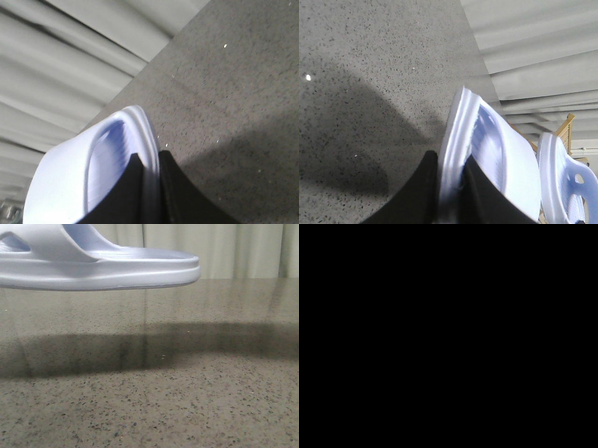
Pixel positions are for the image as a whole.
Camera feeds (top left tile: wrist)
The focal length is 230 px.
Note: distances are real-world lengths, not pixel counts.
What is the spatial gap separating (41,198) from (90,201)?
0.03 meters

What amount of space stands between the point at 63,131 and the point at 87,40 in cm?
42.7

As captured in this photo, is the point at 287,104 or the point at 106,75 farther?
the point at 106,75

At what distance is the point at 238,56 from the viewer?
386 mm

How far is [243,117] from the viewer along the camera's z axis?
0.33 m

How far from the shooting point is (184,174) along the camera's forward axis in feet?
0.29

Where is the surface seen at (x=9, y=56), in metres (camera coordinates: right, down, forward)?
(-0.410, -0.146, 0.667)

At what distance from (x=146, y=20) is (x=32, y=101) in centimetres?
44.8

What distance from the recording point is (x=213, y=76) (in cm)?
41.6

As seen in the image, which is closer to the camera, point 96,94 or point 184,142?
point 184,142

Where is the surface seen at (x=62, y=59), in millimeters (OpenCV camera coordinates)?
(-249, -135, 643)

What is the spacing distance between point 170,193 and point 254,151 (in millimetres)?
253

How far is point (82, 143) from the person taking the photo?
0.520 feet

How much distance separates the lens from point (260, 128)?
0.30 metres

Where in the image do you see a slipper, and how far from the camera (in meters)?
(65,177), 0.146 meters

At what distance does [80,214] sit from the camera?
0.12 metres

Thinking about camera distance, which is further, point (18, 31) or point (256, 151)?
point (18, 31)

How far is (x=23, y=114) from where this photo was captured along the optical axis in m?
0.81
